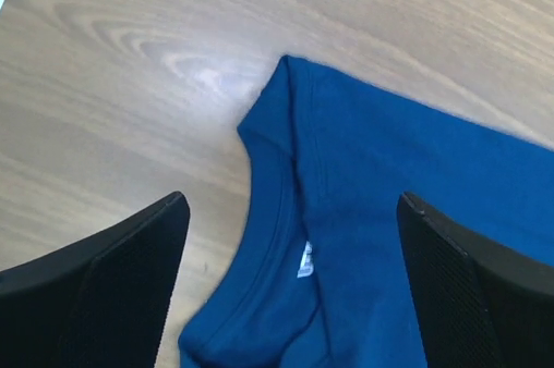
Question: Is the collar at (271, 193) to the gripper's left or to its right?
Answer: With respect to the fingers, the collar at (271, 193) is located on the left.

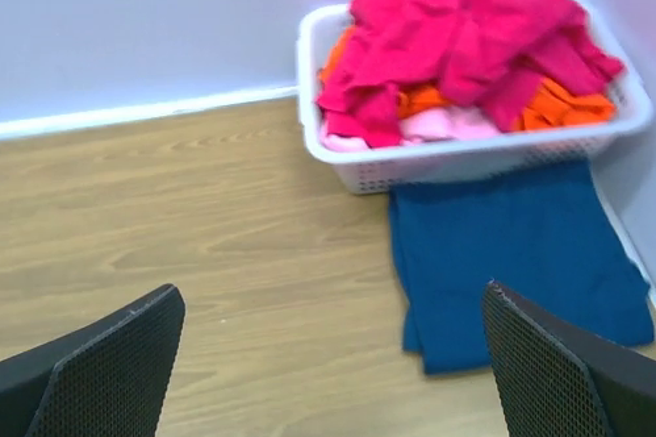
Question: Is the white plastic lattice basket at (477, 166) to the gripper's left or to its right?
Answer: With respect to the fingers, the white plastic lattice basket at (477, 166) is located on the right.

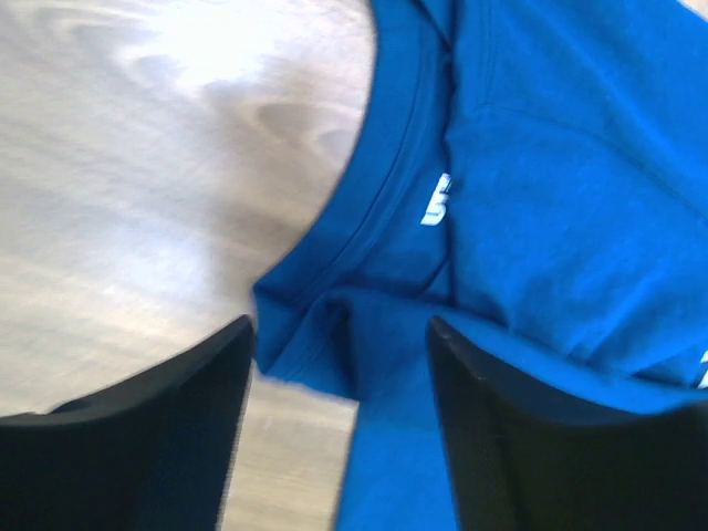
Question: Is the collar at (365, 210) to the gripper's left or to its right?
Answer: With respect to the fingers, the collar at (365, 210) is located on the right.

